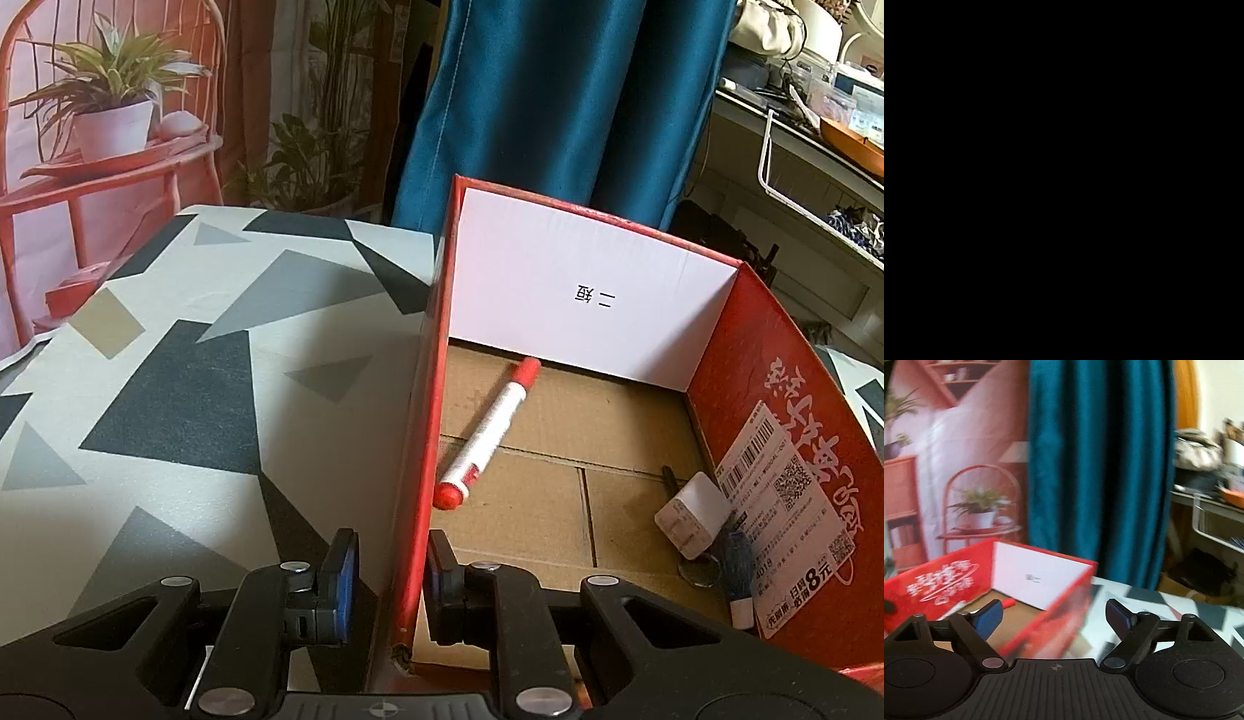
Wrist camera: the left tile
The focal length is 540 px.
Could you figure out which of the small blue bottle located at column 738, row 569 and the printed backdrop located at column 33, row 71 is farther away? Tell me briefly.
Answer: The more distant is the printed backdrop.
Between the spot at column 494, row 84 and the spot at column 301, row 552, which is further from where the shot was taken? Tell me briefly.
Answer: The spot at column 494, row 84 is deeper.
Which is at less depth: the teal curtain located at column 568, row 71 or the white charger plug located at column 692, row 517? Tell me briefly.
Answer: The white charger plug, I think.
